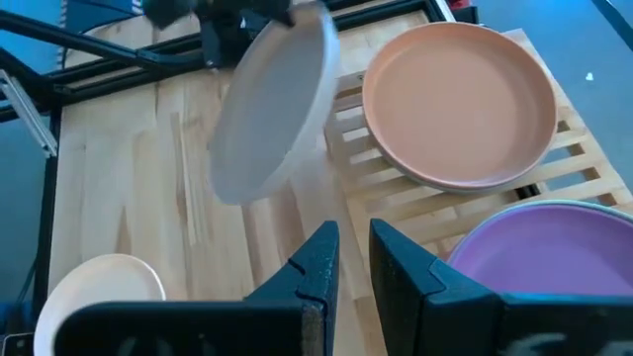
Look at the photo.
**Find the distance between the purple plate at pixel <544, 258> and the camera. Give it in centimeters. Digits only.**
25

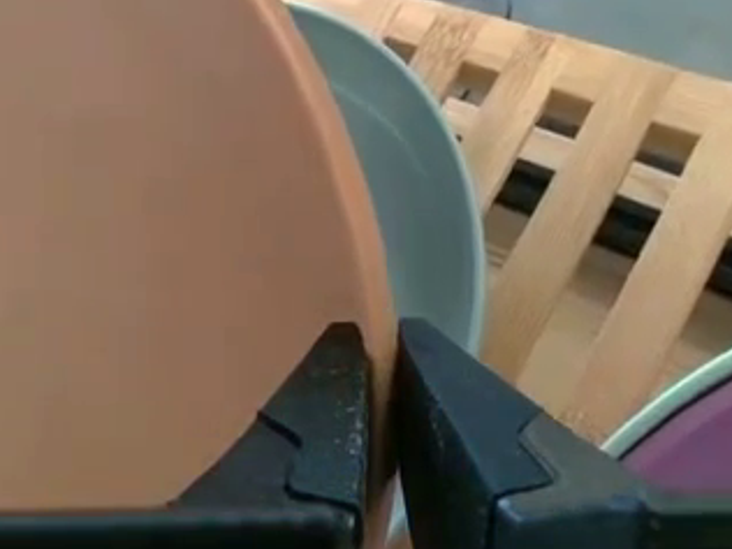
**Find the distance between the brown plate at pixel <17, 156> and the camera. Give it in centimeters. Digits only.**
15

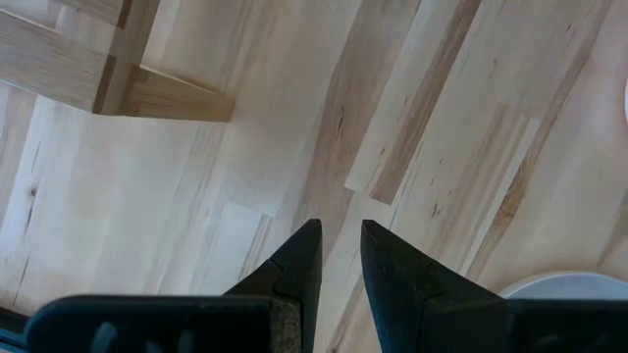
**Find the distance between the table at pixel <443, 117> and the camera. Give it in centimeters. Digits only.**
26

